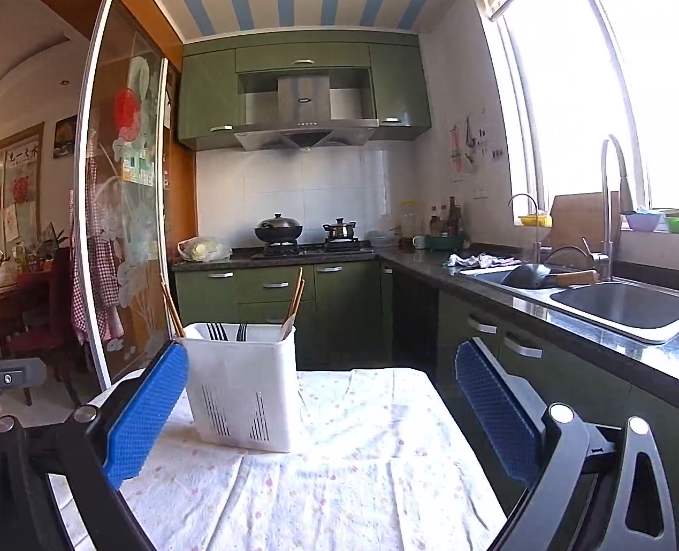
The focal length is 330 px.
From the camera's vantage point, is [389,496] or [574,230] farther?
[574,230]

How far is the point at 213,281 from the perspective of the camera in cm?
191.7

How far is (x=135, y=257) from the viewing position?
1452mm

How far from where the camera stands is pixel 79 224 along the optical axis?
0.939 m

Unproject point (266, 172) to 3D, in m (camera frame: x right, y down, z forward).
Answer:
(-0.558, -0.789, 2.400)

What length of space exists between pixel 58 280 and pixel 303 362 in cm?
158.4

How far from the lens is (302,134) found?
204.0 centimetres

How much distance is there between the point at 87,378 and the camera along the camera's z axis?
1.817 metres

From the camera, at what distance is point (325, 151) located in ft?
7.981

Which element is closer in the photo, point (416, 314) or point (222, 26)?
point (416, 314)

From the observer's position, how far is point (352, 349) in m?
2.107

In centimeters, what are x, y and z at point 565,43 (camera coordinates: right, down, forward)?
(106.6, -102.3, 95.1)

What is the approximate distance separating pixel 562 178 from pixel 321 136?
154.4 centimetres

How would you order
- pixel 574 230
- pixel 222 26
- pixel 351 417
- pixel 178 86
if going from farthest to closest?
pixel 178 86 → pixel 222 26 → pixel 574 230 → pixel 351 417

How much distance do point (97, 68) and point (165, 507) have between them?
156.2cm

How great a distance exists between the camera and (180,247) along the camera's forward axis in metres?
1.954

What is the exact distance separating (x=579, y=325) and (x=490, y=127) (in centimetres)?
140.8

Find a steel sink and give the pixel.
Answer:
(626, 307)
